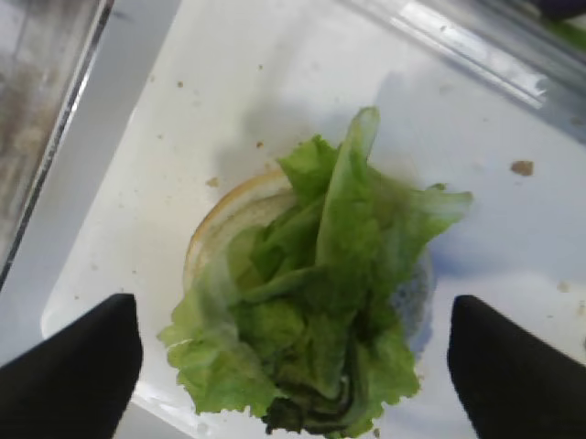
- Forward distance along the tool axis, fingertips to the lettuce @ 329,302?
- 1.2 cm
- Operator check: the lettuce @ 329,302 left or right of TCP?
A: left
B: right
- B: right
